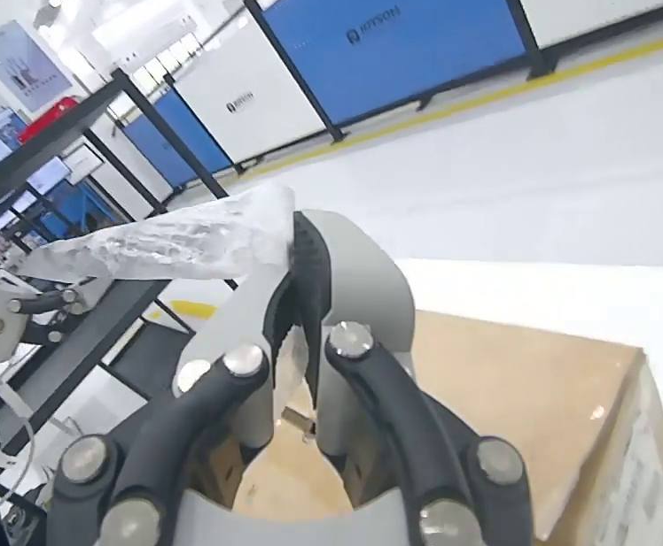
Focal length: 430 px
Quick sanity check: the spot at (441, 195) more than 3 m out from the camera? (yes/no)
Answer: No
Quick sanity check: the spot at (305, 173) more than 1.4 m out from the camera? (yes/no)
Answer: Yes
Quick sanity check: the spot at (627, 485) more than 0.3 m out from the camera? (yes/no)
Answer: No
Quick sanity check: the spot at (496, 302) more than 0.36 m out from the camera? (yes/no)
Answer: Yes
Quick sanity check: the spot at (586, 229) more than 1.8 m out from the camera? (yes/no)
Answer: No
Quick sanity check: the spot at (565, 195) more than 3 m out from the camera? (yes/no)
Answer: No
